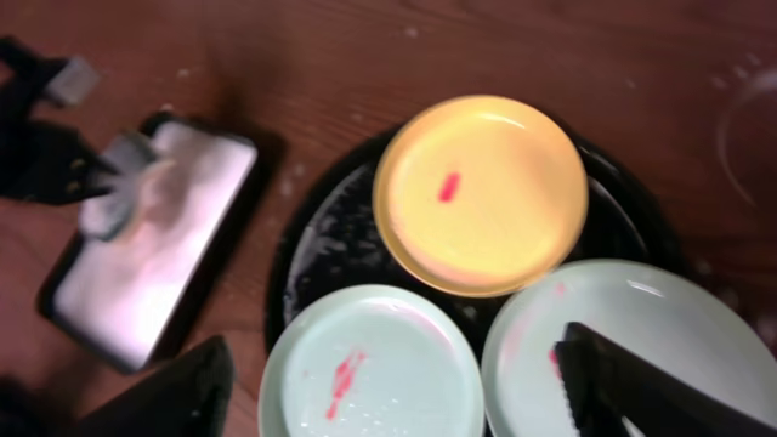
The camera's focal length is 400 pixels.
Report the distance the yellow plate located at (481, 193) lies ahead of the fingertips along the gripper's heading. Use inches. 10.7 inches
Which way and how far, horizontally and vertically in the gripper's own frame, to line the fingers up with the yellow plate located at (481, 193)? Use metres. right by 0.088 metres, then down by 0.062 metres
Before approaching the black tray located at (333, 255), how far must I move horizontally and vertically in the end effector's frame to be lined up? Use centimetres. left by 5.4 centimetres, then down by 12.9 centimetres
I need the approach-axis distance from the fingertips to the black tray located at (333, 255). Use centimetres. 27.3 centimetres
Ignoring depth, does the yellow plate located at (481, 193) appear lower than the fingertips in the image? no
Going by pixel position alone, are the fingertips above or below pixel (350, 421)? above
